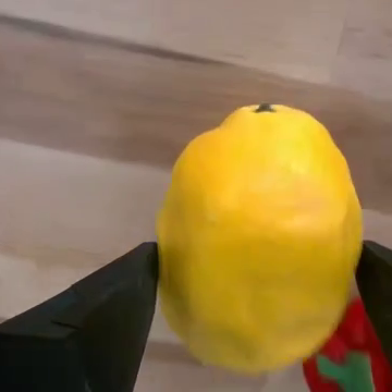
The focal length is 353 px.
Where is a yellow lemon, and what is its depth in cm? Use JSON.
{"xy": [257, 234], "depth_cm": 8.6}
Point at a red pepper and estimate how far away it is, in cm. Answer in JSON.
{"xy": [344, 365], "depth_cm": 14.4}
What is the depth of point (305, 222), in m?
0.087
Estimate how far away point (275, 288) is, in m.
0.091
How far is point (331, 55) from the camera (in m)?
0.127
